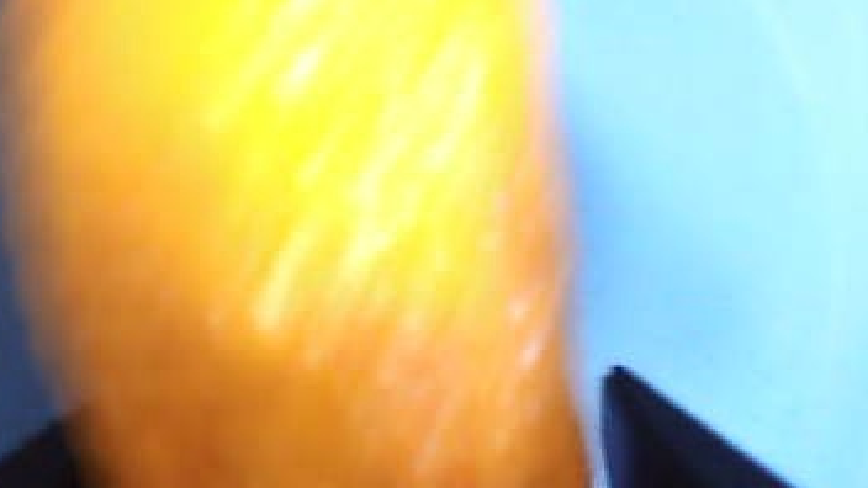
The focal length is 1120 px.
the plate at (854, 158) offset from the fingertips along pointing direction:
4.9cm.
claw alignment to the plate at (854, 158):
6.9cm to the right and 1.0cm up.
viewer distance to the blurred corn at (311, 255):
9.5cm.
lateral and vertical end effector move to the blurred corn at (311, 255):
0.6cm to the left and 2.8cm up.
